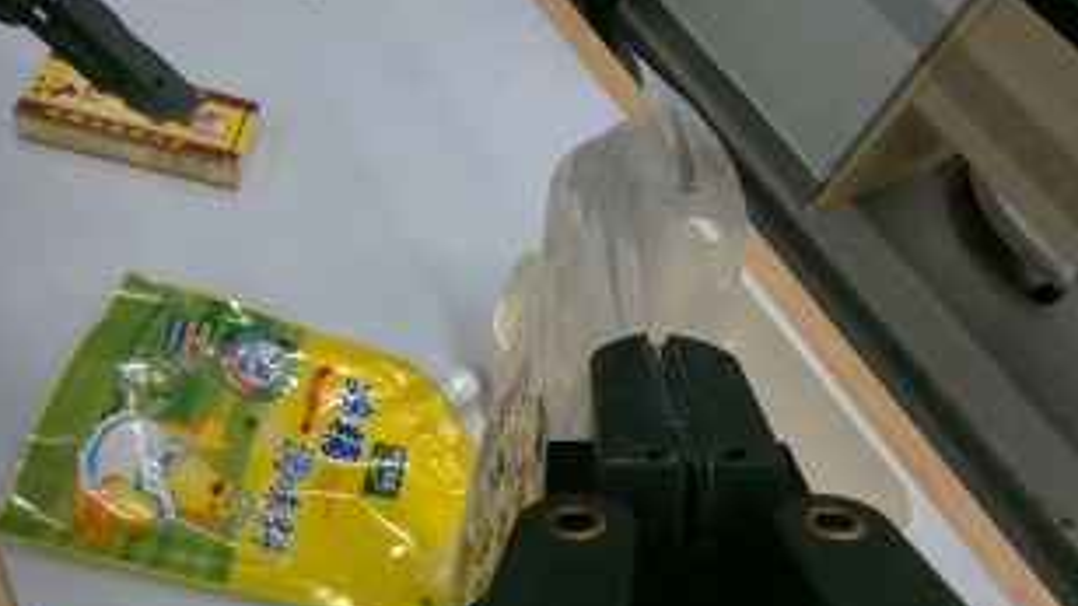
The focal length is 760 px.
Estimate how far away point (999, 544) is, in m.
0.560
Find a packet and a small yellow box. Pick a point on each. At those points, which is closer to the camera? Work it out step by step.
Packet: at (250, 464), depth: about 38.0 cm
Small yellow box: at (68, 113), depth: about 44.0 cm
Compare the depths: 38.0 < 44.0
Answer: packet
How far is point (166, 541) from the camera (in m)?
0.348
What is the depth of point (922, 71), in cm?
142.6
